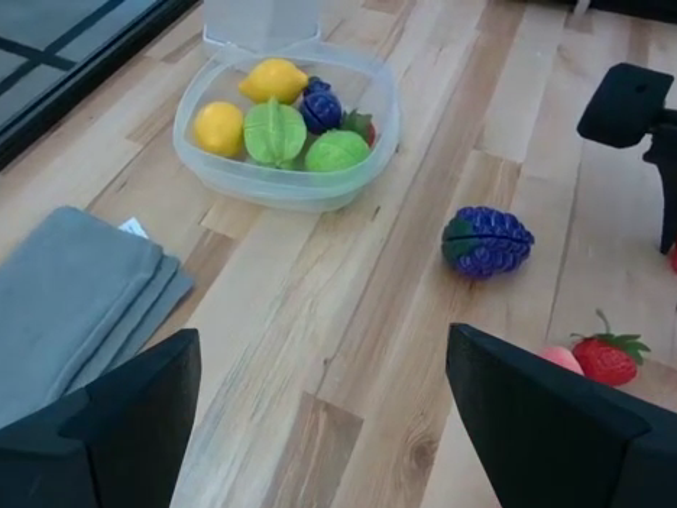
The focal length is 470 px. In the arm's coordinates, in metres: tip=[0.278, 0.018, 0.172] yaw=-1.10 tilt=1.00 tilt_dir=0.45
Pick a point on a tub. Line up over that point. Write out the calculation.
Tub: pixel (243, 184)
Spot straight below the gripper: (288, 504)
Gap right in the picture ≈ -0.031 m
Gap up in the picture ≈ 0.199 m
Picture right, in the arm's axes = (cos(yaw), sin(yaw)) = (cos(-1.10), sin(-1.10)) = (0.454, -0.891)
Picture up, in the arm's axes = (-sin(yaw), cos(yaw)) = (0.891, 0.454)
Move = gap right * picture right + gap up * picture up = -0.031 * (0.454, -0.891) + 0.199 * (0.891, 0.454) = (0.163, 0.118) m
Goal = tip + move = (0.278, 0.018) + (0.163, 0.118) = (0.441, 0.136) m
Length of the move = sqrt(0.163^2 + 0.118^2) = 0.201 m
Lined up to begin with (within 0.02 m)? 0.201 >= 0.02, so no
